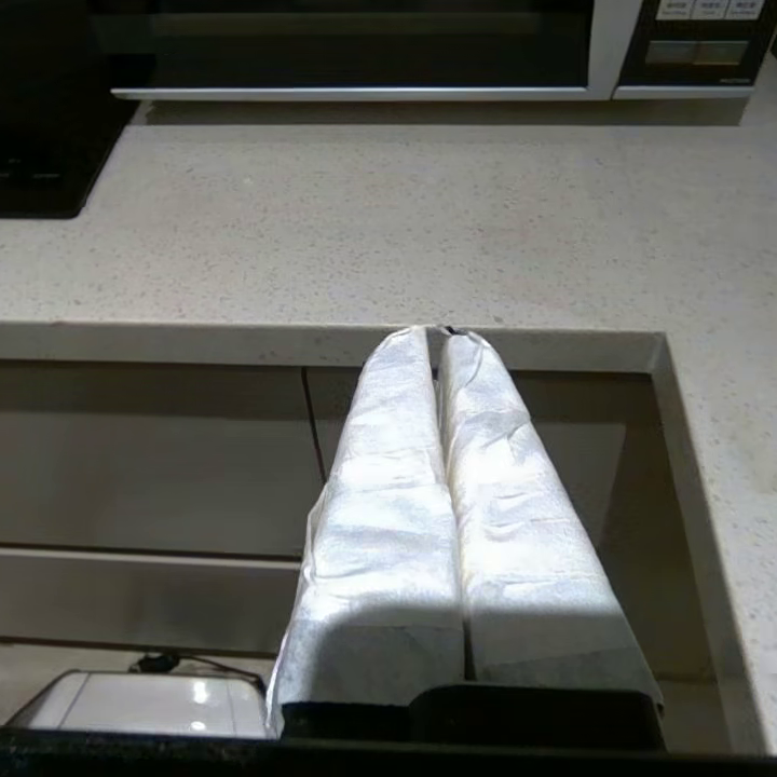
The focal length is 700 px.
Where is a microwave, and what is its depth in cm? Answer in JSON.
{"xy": [192, 50], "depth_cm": 51.3}
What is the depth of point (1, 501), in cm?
67.8
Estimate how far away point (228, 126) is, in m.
0.550
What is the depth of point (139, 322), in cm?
43.0
